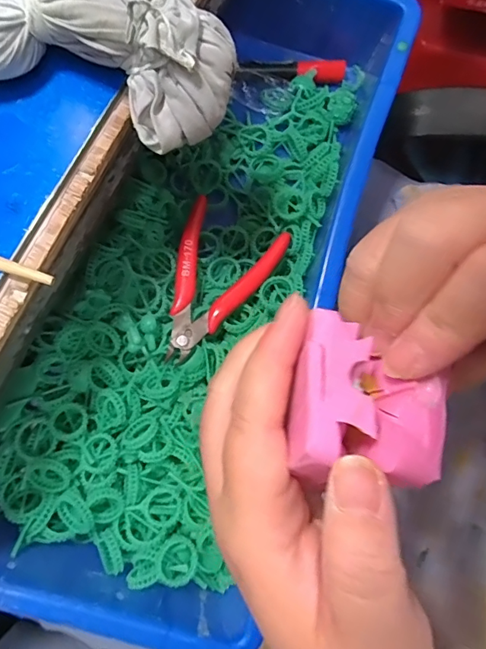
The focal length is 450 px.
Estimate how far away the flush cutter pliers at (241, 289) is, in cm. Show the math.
Edge pixels: (288, 233), (166, 358)
Physical size parallel to the image plane: about 12.3 cm
Size in the image = sqrt((288 - 166)^2 + (358 - 233)^2) = 175 px
Distance = focal length * physical size / size in the image = 450 * 12.3 / 175 = 31.6 cm
